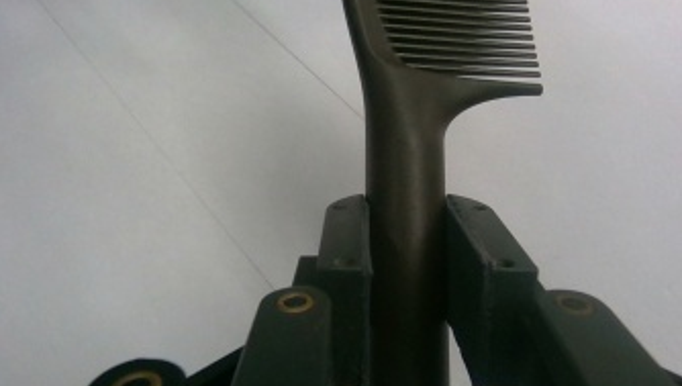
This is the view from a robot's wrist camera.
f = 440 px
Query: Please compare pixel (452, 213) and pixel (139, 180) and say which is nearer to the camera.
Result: pixel (452, 213)
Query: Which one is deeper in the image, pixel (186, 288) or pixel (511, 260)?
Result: pixel (186, 288)
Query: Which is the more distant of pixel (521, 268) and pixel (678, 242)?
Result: pixel (678, 242)
